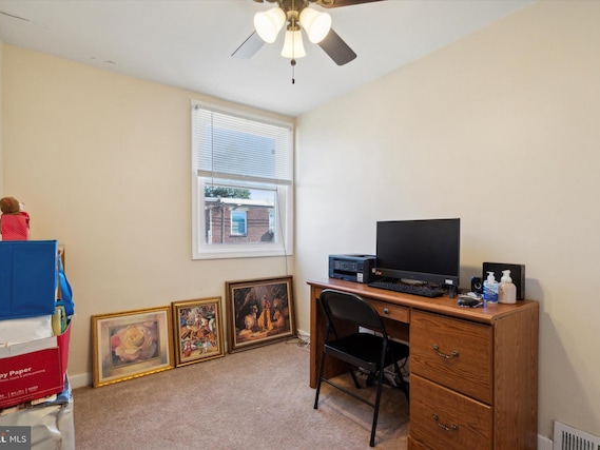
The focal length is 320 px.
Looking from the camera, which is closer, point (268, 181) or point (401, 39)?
point (401, 39)

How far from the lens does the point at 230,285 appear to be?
10.4 ft

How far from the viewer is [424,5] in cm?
183

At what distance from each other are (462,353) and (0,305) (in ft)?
6.28

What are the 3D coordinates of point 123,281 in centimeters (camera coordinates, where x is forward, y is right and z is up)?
(262, -147, -48)

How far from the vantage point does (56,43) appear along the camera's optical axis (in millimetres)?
2162

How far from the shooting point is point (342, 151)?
9.98 ft

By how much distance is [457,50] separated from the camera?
7.11ft

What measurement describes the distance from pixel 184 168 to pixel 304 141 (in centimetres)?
132

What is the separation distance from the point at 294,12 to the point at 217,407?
2.43 meters

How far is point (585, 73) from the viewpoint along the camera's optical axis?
165 centimetres

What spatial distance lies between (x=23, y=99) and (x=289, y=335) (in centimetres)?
305

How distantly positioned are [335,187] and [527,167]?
1582 millimetres

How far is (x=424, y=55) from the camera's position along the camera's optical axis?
2.34m

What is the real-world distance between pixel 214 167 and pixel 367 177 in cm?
148

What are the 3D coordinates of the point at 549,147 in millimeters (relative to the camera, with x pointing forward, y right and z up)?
(1764, 1377, 430)

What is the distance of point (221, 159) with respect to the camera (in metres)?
3.15

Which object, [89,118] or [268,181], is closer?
[89,118]

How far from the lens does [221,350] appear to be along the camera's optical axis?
2995 mm

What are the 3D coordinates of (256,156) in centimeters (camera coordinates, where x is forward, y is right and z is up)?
(339, -47, 74)

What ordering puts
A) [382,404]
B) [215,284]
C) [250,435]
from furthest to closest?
[215,284], [382,404], [250,435]

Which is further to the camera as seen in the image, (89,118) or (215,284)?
(215,284)

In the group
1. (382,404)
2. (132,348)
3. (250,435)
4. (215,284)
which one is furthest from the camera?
(215,284)
